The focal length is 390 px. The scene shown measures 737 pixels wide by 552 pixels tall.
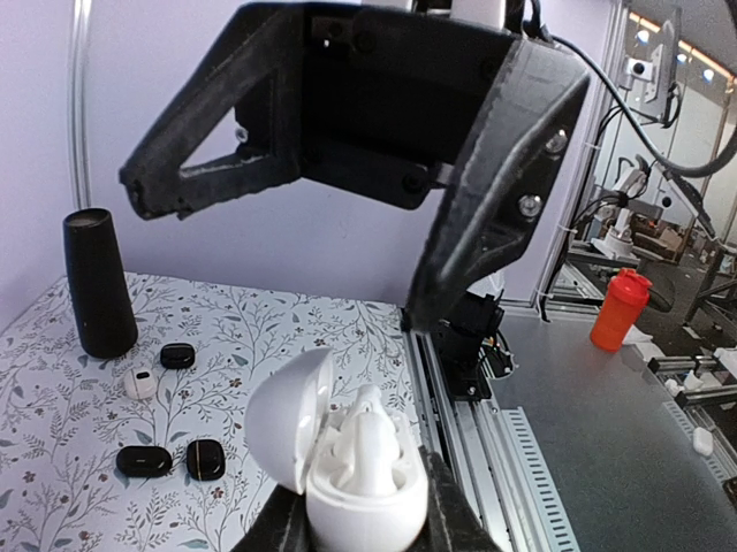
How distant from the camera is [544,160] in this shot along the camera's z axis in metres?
0.10

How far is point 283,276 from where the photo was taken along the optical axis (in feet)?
2.57

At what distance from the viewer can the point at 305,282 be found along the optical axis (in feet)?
2.59

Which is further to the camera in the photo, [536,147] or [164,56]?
[164,56]

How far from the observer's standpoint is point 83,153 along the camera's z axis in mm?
644

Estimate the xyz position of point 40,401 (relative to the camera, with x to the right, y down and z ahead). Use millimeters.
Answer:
(-443, 180, 389)

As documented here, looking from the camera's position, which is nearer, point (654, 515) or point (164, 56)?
point (654, 515)

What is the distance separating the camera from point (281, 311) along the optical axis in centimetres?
69.4

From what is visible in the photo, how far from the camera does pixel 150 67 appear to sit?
58.6 cm

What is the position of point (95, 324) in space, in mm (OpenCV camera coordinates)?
(-383, 77, 464)

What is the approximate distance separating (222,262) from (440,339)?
1.497ft

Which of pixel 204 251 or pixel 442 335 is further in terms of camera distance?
pixel 204 251

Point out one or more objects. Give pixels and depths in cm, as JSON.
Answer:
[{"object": "charging case", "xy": [357, 488], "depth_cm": 6.4}, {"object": "white earbud", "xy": [372, 431], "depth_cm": 7.7}, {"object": "tall black tapered tumbler", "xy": [98, 282], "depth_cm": 44.8}]

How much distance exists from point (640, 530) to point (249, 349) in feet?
2.05

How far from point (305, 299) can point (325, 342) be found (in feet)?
0.43

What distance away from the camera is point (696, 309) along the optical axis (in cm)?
257.8

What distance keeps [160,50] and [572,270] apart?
1194mm

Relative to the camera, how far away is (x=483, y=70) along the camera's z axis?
9.8 centimetres
